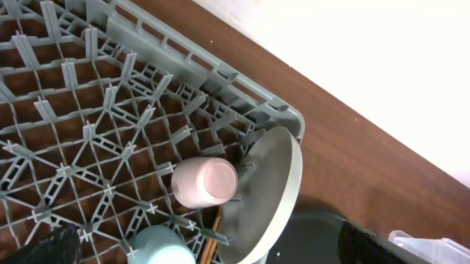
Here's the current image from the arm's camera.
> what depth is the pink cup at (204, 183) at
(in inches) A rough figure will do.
13 inches
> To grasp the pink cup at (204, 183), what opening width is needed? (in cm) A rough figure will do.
6 centimeters
